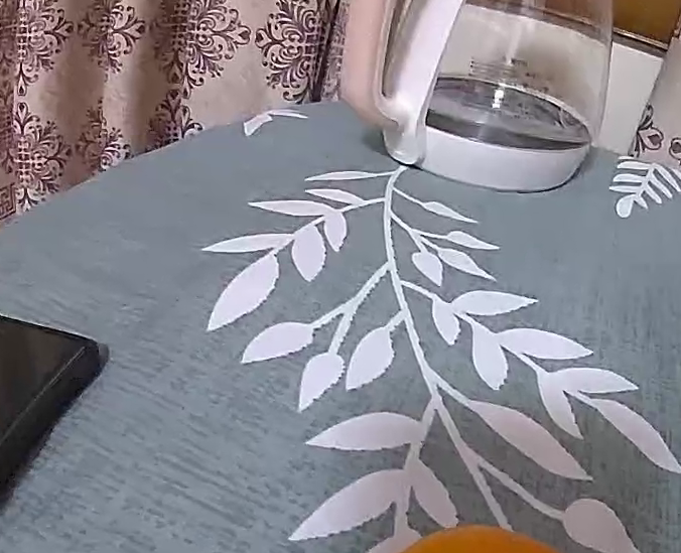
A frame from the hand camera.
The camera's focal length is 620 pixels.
Is pixel (46, 16) farther from the camera than pixel (471, 27)? True or false?
Answer: true
Less than 540 mm between the lens and pixel (152, 214)? True or false?
Answer: true
Where along the depth axis is pixel (585, 54), counting from the camera, in millimetres? Just the number.
Answer: 379
At what distance from the camera does pixel (306, 2) appear, in millimetres? Just the number.
Answer: 570
